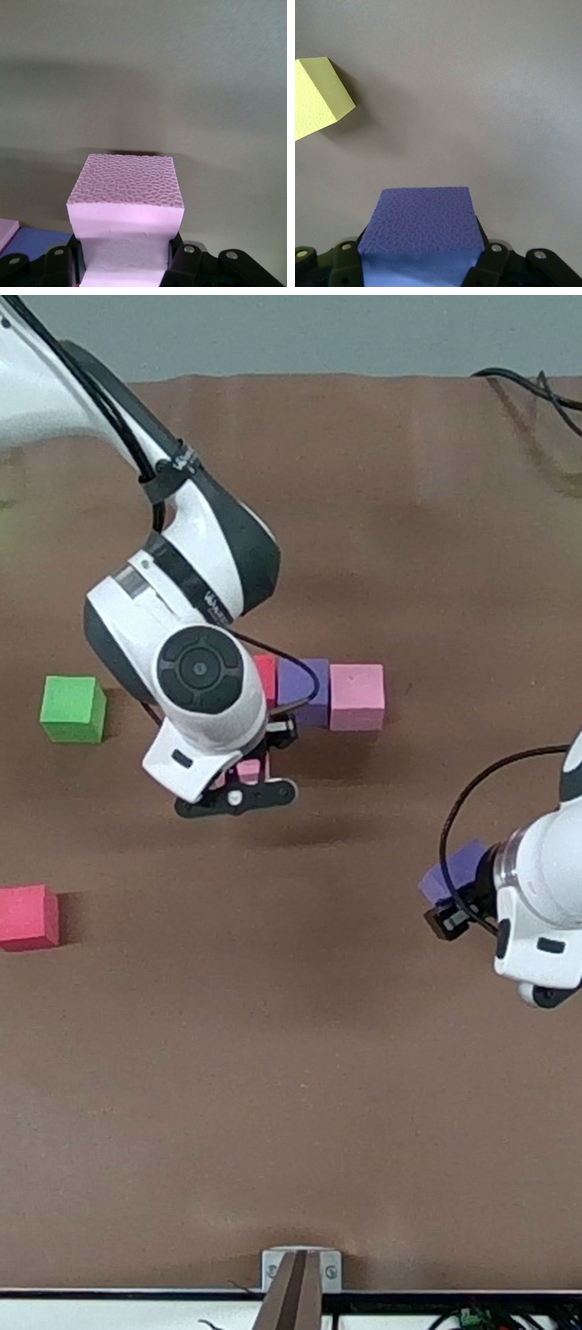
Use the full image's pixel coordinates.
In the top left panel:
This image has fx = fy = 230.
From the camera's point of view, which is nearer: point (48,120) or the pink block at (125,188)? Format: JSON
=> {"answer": "pink block at (125,188)"}
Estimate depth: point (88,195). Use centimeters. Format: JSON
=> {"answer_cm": 12.0}
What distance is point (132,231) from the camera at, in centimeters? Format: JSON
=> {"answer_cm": 12.3}
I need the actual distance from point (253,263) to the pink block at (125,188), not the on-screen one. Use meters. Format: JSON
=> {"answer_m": 0.070}
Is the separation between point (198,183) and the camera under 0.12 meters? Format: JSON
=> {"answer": false}
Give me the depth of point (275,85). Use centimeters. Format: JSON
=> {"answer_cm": 16.6}
